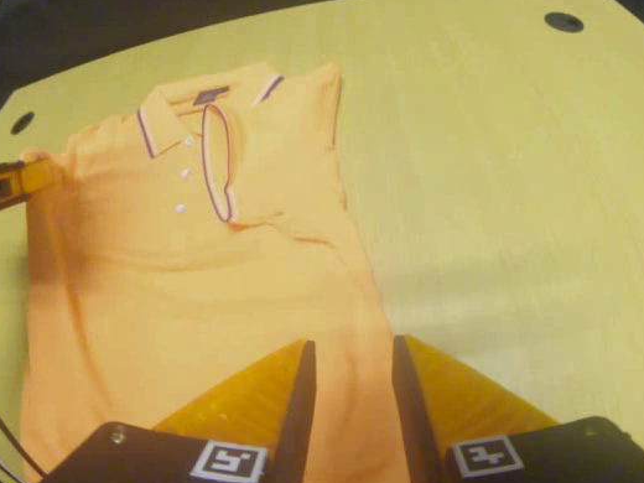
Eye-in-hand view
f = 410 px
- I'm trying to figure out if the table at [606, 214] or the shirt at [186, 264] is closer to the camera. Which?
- The table.
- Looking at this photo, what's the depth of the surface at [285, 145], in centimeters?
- 33.3 centimeters.
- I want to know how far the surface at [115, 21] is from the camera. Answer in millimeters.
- 508 millimeters.
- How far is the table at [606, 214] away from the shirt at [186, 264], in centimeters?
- 31.0 centimeters.
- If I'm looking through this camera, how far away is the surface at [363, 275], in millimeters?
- 252 millimeters.
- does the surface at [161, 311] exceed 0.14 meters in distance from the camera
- Yes.
